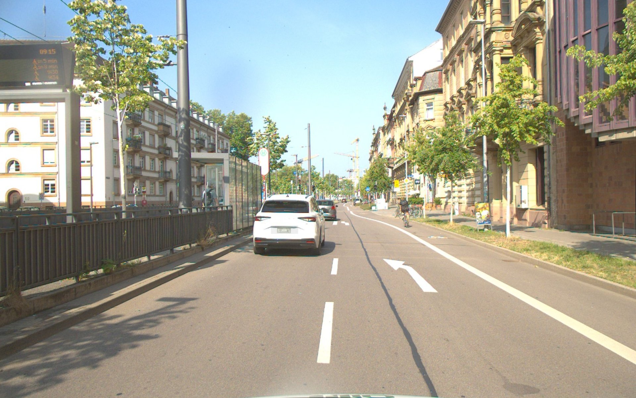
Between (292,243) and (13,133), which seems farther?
(13,133)

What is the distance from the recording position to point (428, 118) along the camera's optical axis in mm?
63048

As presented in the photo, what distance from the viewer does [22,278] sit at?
6300 millimetres

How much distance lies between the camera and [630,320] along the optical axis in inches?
273

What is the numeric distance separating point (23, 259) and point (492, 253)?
510 inches

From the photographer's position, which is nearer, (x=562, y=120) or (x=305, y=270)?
(x=305, y=270)

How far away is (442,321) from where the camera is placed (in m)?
6.76

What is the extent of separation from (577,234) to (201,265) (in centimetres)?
1368

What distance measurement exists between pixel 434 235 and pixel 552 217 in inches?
200

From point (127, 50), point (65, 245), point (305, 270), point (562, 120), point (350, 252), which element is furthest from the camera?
point (562, 120)

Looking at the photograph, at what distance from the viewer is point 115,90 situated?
35.4 ft

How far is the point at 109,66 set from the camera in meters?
11.5

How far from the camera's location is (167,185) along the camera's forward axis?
79.6m

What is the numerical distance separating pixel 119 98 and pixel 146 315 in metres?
5.78

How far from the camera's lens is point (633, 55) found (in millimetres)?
9251

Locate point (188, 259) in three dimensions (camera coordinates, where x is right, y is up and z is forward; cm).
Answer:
(-307, -139, 1222)

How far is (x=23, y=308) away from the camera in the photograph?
6145mm

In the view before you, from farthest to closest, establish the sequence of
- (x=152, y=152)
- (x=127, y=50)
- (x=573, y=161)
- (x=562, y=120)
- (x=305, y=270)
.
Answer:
(x=152, y=152)
(x=573, y=161)
(x=562, y=120)
(x=305, y=270)
(x=127, y=50)

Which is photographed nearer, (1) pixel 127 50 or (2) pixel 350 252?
(1) pixel 127 50

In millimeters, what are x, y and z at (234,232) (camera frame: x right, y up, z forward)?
(-3208, -1269, 19272)

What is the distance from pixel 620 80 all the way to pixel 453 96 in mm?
35070

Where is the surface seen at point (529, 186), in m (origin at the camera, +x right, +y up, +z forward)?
(9.75, 0.41, 25.30)

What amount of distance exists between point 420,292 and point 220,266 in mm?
5026
